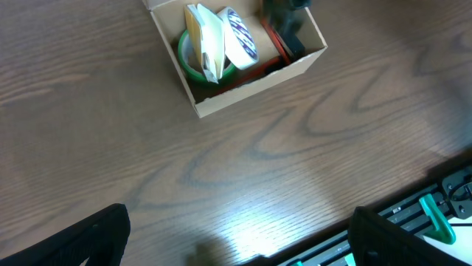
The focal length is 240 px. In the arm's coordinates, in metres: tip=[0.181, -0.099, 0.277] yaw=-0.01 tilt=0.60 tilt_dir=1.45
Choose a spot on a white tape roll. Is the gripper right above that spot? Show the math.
White tape roll: pixel (241, 52)
Going straight down, the gripper lands at: (223, 179)
Error right in the picture ≈ 0.020 m
Error up in the picture ≈ 0.176 m
Picture right, in the arm's axes = (cos(yaw), sin(yaw)) = (cos(-0.01), sin(-0.01)) = (1.000, -0.010)
Picture up, in the arm's axes = (-sin(yaw), cos(yaw)) = (0.010, 1.000)
Move = error right × picture right + error up × picture up = 0.020 × (1.000, -0.010) + 0.176 × (0.010, 1.000) = (0.022, 0.176) m
Goal = tip + move = (0.181, -0.099) + (0.022, 0.176) = (0.203, 0.077) m
Distance to move = √(0.022² + 0.176²) = 0.177 m
Lined up (within 0.02 m)? 0.177 ≥ 0.02, so no
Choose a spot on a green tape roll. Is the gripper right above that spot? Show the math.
Green tape roll: pixel (186, 52)
Going straight down, the gripper lands at: (223, 179)
Error right in the picture ≈ -0.059 m
Error up in the picture ≈ 0.185 m
Picture right, in the arm's axes = (cos(yaw), sin(yaw)) = (cos(-0.01), sin(-0.01)) = (1.000, -0.010)
Picture up, in the arm's axes = (-sin(yaw), cos(yaw)) = (0.010, 1.000)
Move = error right × picture right + error up × picture up = -0.059 × (1.000, -0.010) + 0.185 × (0.010, 1.000) = (-0.057, 0.186) m
Goal = tip + move = (0.181, -0.099) + (-0.057, 0.186) = (0.124, 0.087) m
Distance to move = √((-0.057)² + 0.186²) = 0.195 m
Lined up (within 0.02 m)? 0.195 ≥ 0.02, so no
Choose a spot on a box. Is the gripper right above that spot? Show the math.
Box: pixel (167, 11)
Going straight down, the gripper lands at: (223, 179)
Error right in the picture ≈ -0.080 m
Error up in the picture ≈ 0.223 m
Picture right, in the arm's axes = (cos(yaw), sin(yaw)) = (cos(-0.01), sin(-0.01)) = (1.000, -0.010)
Picture up, in the arm's axes = (-sin(yaw), cos(yaw)) = (0.010, 1.000)
Move = error right × picture right + error up × picture up = -0.080 × (1.000, -0.010) + 0.223 × (0.010, 1.000) = (-0.078, 0.224) m
Goal = tip + move = (0.181, -0.099) + (-0.078, 0.224) = (0.103, 0.125) m
Distance to move = √((-0.078)² + 0.224²) = 0.237 m
Lined up (within 0.02 m)? 0.237 ≥ 0.02, so no
